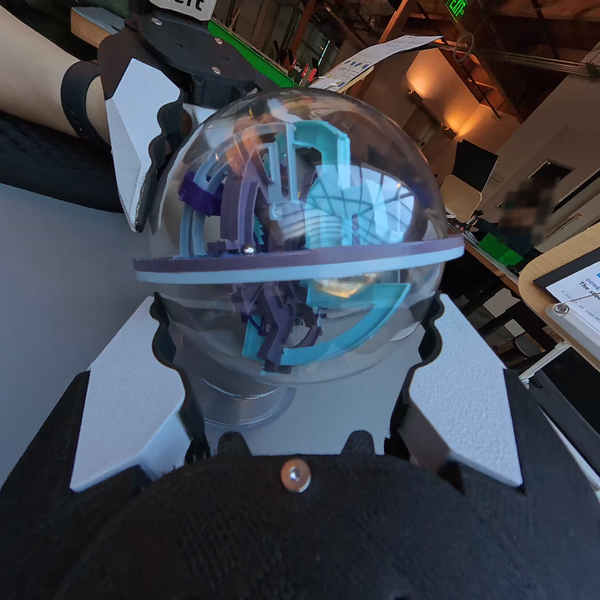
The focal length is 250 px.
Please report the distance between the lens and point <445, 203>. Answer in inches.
Roughly 78.3in

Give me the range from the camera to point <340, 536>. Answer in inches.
Roughly 1.7in

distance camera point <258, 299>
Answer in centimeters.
Roughly 8.9cm

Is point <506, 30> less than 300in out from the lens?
Yep

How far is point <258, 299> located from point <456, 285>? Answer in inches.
Roughly 86.3in

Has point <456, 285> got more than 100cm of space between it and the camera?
Yep

